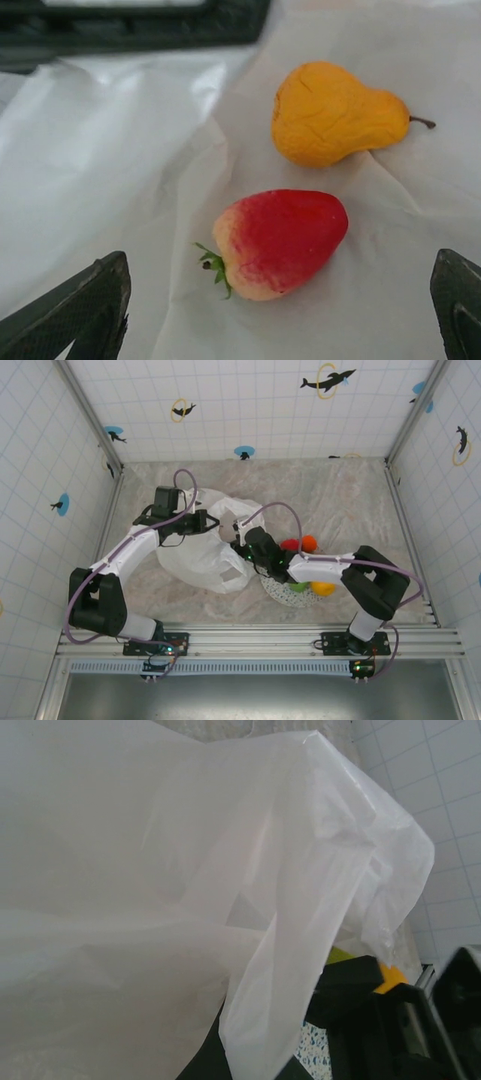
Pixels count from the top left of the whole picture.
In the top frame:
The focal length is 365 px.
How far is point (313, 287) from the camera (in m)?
0.208
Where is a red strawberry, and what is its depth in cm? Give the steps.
Position in the image: (275, 241)
Endpoints: (269, 191), (299, 287)
Span in the image = √((299 − 269)² + (287 − 191)²) = 101 px
Real span ≈ 5.2 cm
Depth = focal length × real span ÷ span in the image = 365 × 5.2 ÷ 101 = 18.8 cm
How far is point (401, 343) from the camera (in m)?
0.177
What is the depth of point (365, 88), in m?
0.232
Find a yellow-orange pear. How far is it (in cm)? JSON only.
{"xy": [335, 114], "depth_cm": 21.2}
